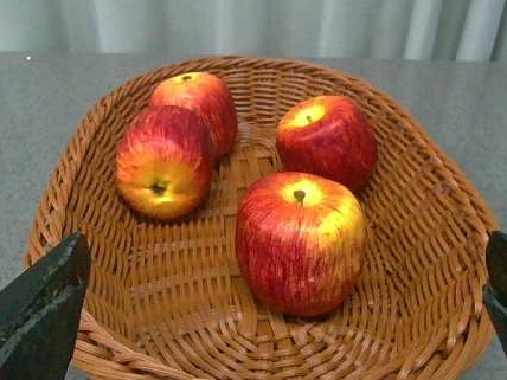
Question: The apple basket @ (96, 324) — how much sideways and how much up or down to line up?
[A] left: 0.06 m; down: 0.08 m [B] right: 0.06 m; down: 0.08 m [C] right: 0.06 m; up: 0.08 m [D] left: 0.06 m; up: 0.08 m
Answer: A

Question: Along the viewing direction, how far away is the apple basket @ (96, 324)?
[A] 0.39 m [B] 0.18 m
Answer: B

